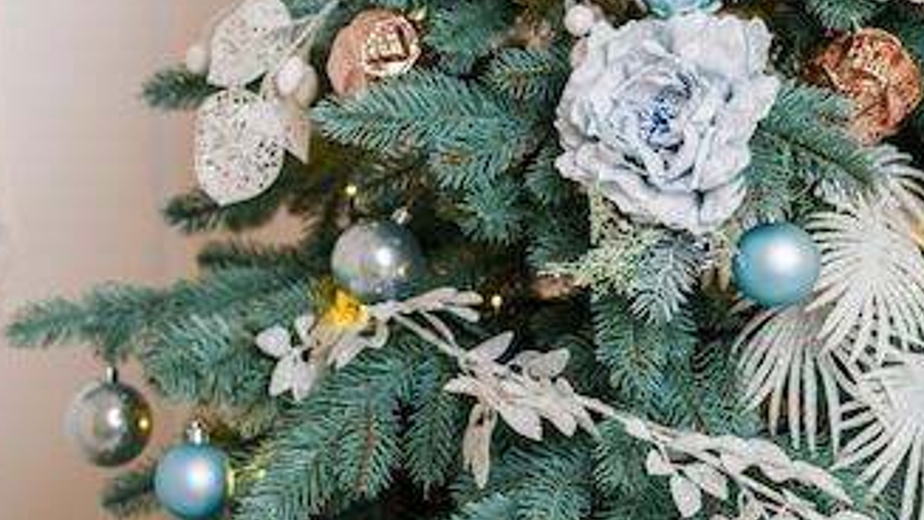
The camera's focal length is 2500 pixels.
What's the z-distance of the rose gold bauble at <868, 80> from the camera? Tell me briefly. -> Depth: 1.72 metres.
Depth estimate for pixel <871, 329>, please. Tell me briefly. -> The depth is 1.68 metres.
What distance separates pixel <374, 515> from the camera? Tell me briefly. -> Pixel <374, 515> sits about 1.86 metres away.
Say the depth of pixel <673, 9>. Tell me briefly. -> The camera is 1.68 metres from pixel <673, 9>.
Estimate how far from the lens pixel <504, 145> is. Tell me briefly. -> Looks like 1.71 metres.
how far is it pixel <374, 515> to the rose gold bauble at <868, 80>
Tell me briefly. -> Close to 0.48 metres.
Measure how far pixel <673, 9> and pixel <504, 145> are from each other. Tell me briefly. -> About 0.15 metres apart.
